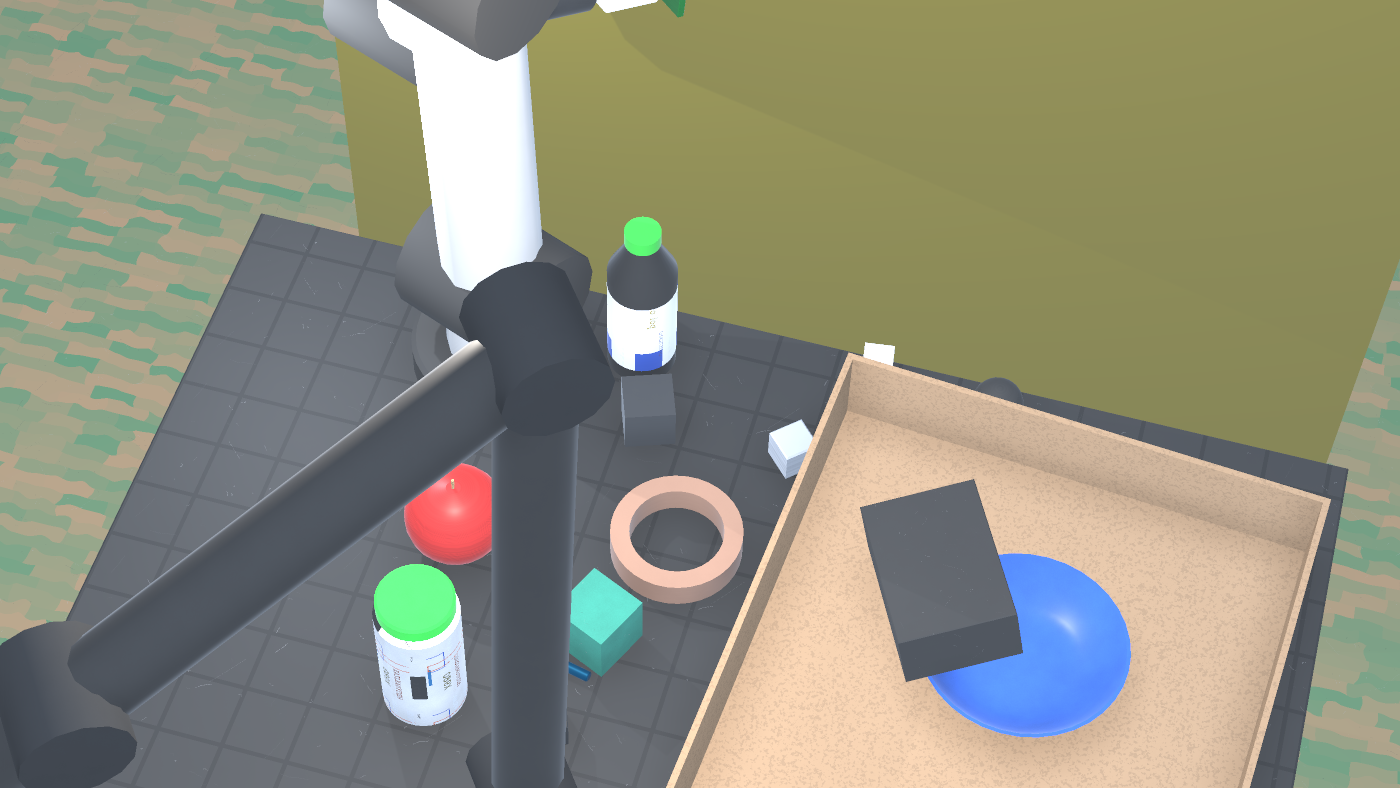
Question: Give me the range from the camera to the cube at <789, 447>. Tell me briefly.
Answer: Close to 2.29 m.

Question: Depth of pixel <300, 498> from the viewer? Tell me briefly.
Answer: 1.51 m, roughly.

Question: Which one is farther, camera-wise: the box at <941, 580> or pixel <567, 658>? Tell me briefly.
Answer: the box at <941, 580>

Question: Tell which is farther away: pixel <478, 157> or pixel <943, 189>. Tell me briefly.
Answer: Pixel <943, 189> is further.

Question: Pixel <567, 658> and pixel <300, 498>: distance? Tell me briefly.
Answer: roughly 0.32 m

